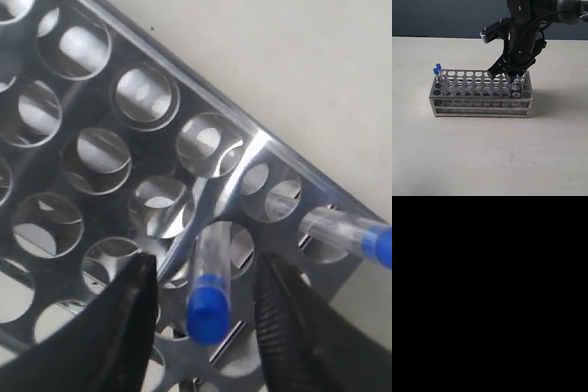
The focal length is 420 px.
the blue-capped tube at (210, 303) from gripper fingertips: 0.5 inches
